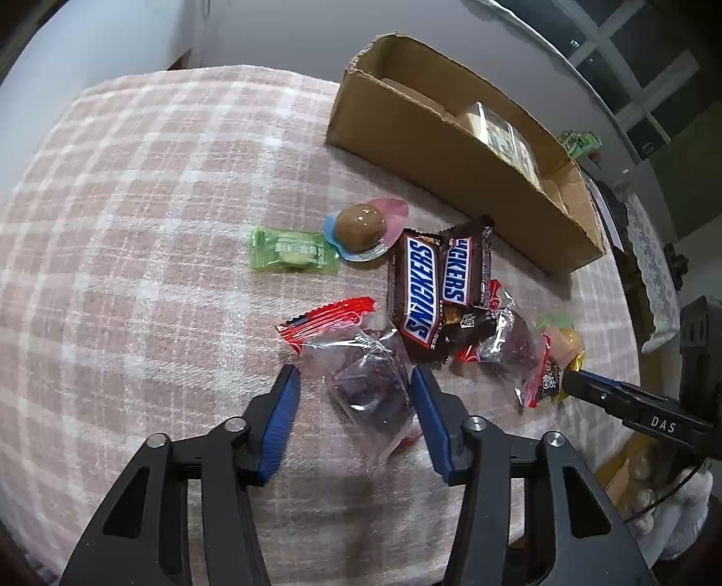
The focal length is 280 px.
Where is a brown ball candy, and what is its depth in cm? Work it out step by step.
Location: (359, 228)
Edge pixels: (341, 244), (378, 210)
Span in pixels = sqrt((378 - 341)**2 + (244 - 210)**2) = 50 px
Real span ~ 2.8 cm
Distance = focal length * real span / span in pixels = 280 * 2.8 / 50 = 15.7 cm
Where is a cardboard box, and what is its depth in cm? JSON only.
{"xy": [414, 137], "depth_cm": 15.1}
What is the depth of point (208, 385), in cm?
10.9
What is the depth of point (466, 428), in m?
0.072
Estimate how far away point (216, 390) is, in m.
0.109
